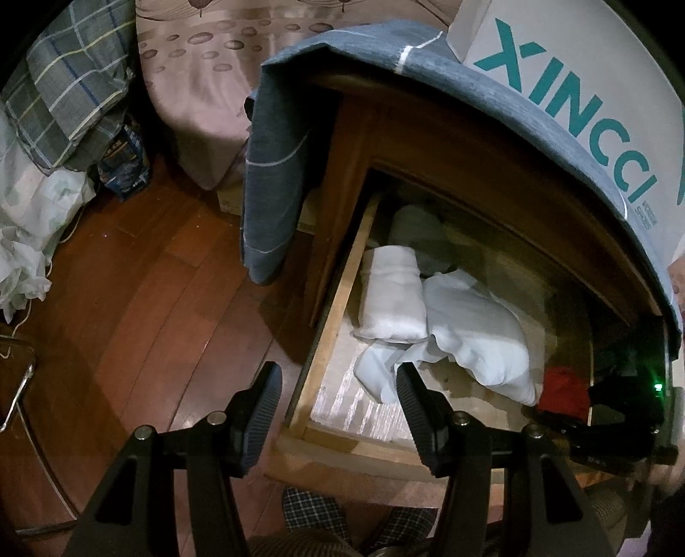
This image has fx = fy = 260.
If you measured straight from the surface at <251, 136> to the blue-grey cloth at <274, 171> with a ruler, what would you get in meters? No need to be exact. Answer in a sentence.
The estimated distance from the blue-grey cloth at <274, 171> to the surface at <251, 136> is 0.04 m.

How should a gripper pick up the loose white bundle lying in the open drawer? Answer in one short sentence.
Pinch a fold of the soft fabric gently and lift it straight up, clear of the drawer's sides.

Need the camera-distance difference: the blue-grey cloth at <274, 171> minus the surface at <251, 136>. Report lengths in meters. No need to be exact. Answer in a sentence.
From the camera, the blue-grey cloth at <274, 171> is more distant than the surface at <251, 136> by 0.03 m.

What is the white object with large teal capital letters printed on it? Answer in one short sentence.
It is a box with the brand name XINCCI on it.

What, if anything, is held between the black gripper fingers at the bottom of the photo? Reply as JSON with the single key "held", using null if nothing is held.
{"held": null}

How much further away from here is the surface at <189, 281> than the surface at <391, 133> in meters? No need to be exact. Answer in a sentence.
From the camera, the surface at <189, 281> is more distant than the surface at <391, 133> by 0.37 m.

